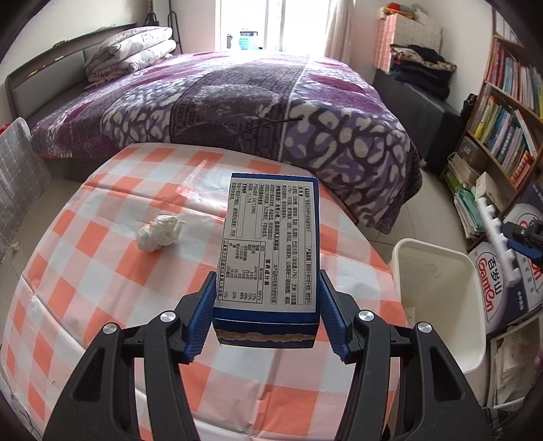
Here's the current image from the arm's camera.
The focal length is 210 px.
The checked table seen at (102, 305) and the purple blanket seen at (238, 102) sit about 42.2 cm from each other.
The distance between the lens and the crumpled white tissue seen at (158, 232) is 22.1 cm.
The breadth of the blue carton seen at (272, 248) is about 5.4 cm.
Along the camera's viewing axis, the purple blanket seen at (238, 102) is 36.9 cm out.
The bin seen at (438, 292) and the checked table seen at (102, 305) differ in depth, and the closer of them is the checked table.
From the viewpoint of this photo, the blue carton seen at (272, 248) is 11.1 cm away.
